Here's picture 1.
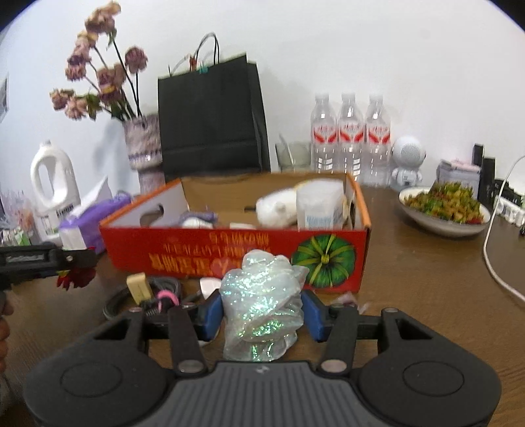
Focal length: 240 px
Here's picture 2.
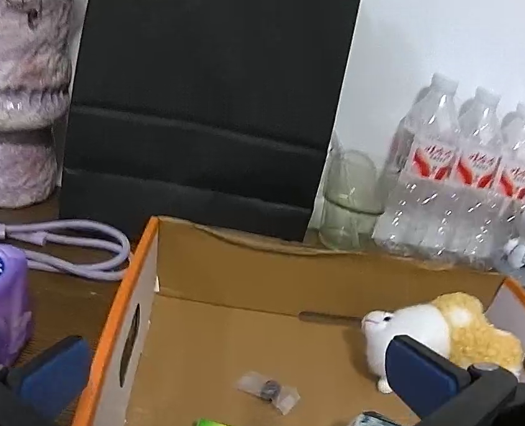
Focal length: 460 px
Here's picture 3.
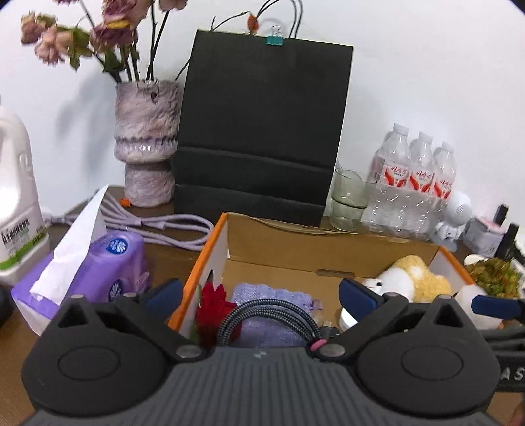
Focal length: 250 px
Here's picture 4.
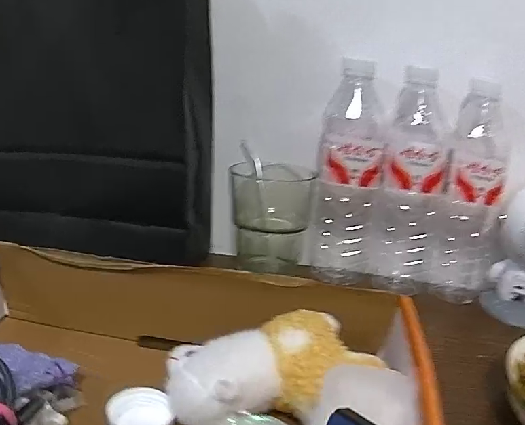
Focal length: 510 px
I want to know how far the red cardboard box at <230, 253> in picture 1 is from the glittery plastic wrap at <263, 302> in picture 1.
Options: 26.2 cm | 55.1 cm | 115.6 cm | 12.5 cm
12.5 cm
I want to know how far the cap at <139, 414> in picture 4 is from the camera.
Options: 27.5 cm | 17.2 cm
27.5 cm
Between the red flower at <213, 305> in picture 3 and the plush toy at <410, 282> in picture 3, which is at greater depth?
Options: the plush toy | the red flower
the plush toy
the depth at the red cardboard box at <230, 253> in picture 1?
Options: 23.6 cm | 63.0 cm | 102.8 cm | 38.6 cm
23.6 cm
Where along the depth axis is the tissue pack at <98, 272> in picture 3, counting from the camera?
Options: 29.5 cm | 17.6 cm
17.6 cm
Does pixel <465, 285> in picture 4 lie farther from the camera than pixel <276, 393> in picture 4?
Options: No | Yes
Yes
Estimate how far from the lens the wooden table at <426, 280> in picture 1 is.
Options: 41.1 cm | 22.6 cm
22.6 cm
